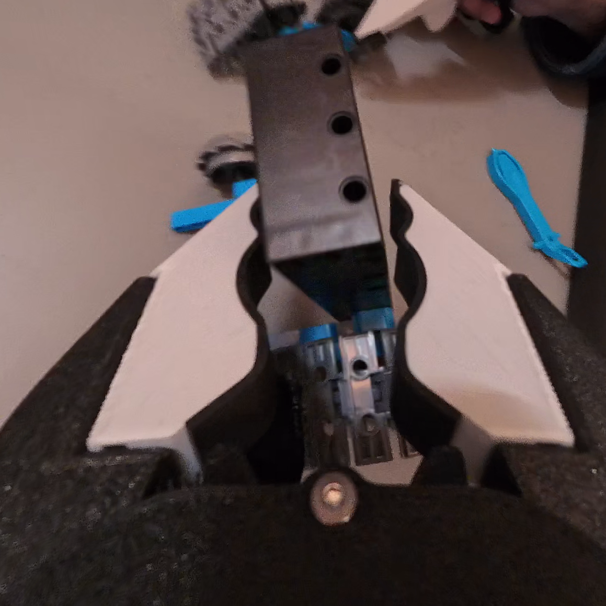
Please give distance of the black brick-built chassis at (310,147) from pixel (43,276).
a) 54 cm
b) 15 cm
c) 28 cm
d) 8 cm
b
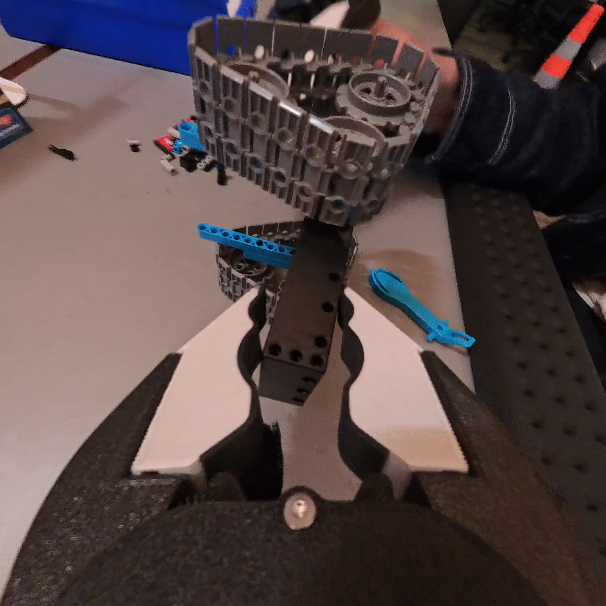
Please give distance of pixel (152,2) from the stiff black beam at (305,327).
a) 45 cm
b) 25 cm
a
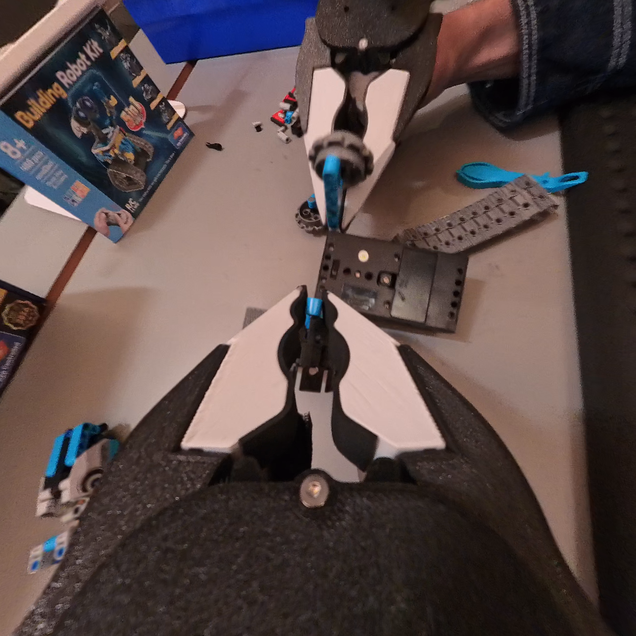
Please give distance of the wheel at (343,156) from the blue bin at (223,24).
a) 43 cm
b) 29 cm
a
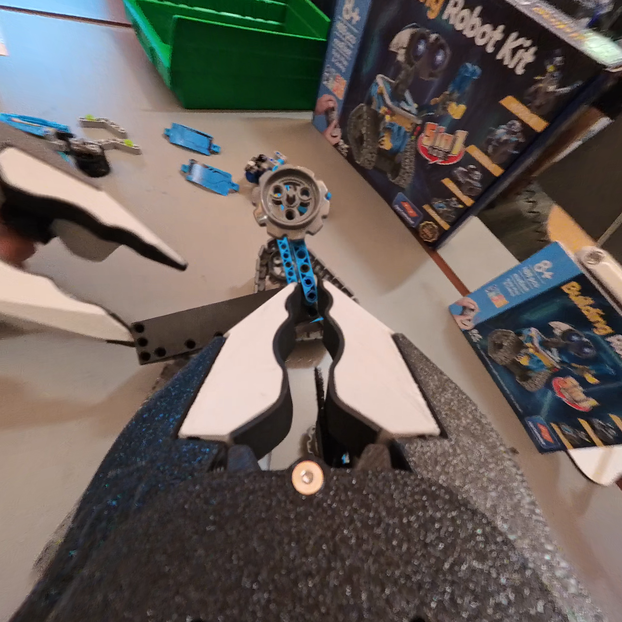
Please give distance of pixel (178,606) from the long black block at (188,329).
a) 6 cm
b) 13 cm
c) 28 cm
b
